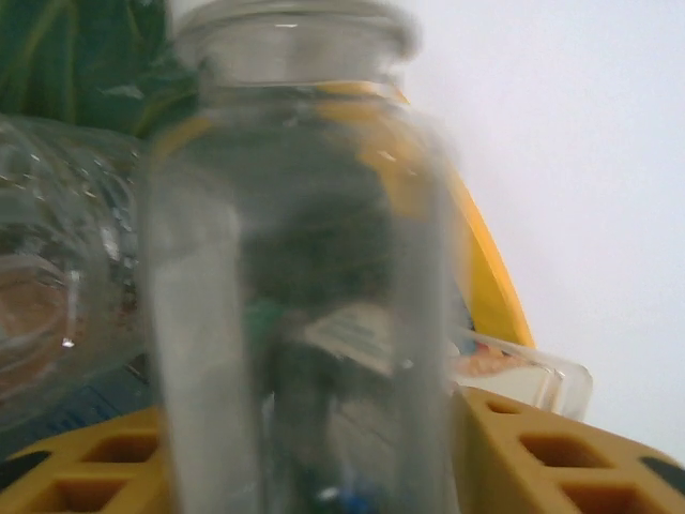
depth check: the spot at column 628, row 286 vs the spot at column 642, row 40, which is farther Answer: The spot at column 628, row 286.
Estimate the distance from the camera to the spot at column 595, row 130. Answer: 12.0 inches.
closer one? the spot at column 638, row 208 / the spot at column 468, row 407 Answer: The spot at column 468, row 407.
Which is nearer in depth, the spot at column 495, row 492 or the spot at column 592, row 330? Answer: The spot at column 495, row 492.
